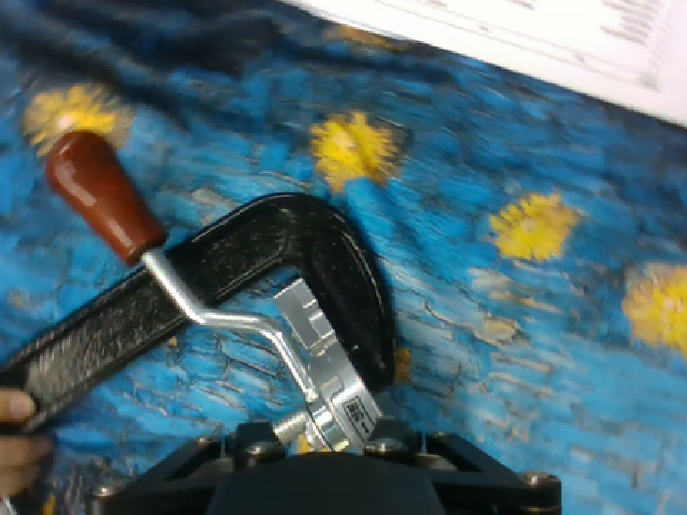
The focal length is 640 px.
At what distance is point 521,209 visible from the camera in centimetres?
39.6

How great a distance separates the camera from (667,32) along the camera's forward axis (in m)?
0.392

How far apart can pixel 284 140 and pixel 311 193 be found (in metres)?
0.036

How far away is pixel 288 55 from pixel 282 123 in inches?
1.58

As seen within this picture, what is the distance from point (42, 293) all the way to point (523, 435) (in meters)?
0.307

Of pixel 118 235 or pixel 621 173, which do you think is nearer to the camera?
pixel 118 235

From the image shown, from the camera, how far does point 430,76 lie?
1.272 ft

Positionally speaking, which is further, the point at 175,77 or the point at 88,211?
the point at 175,77

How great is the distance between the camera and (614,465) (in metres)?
0.406

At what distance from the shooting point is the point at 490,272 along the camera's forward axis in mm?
400

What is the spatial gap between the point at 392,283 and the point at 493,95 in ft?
0.424

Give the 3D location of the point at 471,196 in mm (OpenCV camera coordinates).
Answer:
(78, -37, 394)

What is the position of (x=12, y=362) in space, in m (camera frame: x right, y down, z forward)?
(-0.197, 0.063, 0.385)

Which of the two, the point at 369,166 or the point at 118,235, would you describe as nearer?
the point at 118,235

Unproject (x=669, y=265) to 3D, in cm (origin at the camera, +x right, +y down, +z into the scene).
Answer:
(20.0, 0.5, 40.2)

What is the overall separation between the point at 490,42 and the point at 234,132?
0.163 metres

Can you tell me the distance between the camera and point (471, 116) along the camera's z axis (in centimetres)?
39.3

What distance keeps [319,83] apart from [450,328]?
0.553ft

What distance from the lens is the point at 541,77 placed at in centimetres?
39.2

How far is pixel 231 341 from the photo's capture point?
1.307 ft

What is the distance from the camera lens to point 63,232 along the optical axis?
15.39 inches
